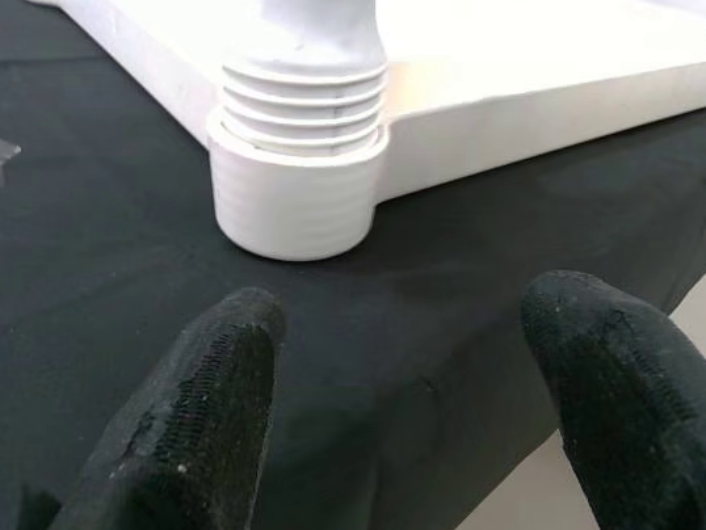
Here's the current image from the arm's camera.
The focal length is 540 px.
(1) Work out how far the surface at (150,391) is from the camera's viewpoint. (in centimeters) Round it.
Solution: 7
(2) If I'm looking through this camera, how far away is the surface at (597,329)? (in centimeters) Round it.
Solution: 8
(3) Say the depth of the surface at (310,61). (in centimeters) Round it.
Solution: 14
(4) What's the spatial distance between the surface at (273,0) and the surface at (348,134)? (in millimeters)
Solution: 41
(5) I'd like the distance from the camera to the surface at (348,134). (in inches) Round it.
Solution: 6
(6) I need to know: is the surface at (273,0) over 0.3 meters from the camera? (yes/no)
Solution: no
